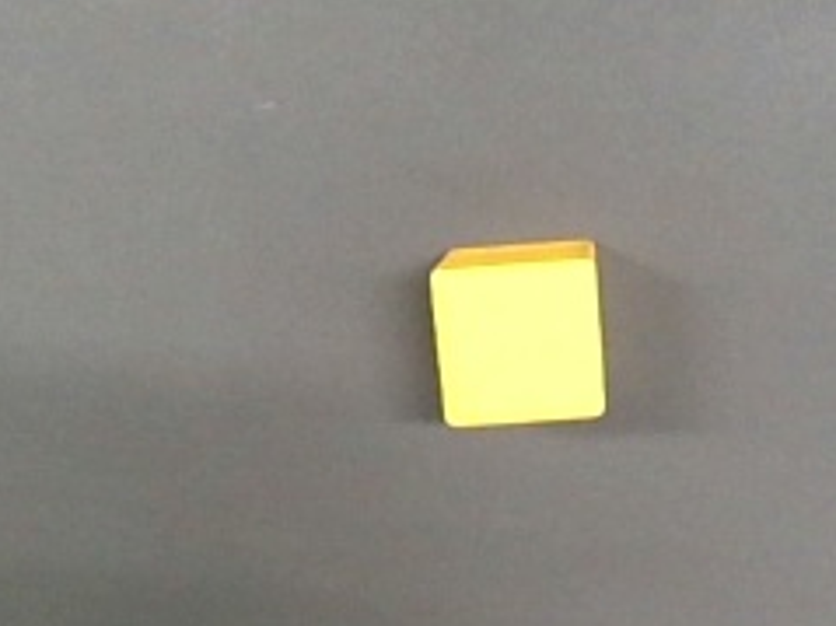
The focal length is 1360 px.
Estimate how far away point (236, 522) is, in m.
0.49
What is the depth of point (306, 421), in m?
0.48
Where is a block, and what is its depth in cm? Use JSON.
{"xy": [512, 306], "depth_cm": 41.3}
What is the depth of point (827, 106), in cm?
44.2
